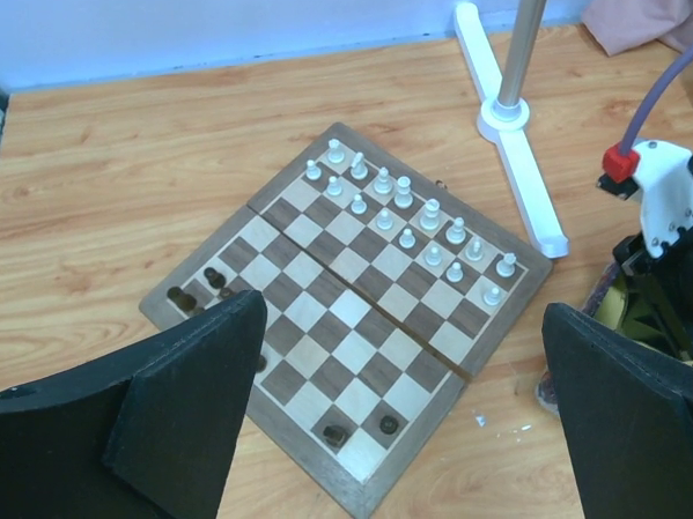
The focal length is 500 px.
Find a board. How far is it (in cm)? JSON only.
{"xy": [386, 333], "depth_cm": 46.1}
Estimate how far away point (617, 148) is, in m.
0.329
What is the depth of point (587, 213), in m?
0.549
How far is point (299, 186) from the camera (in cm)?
53.0
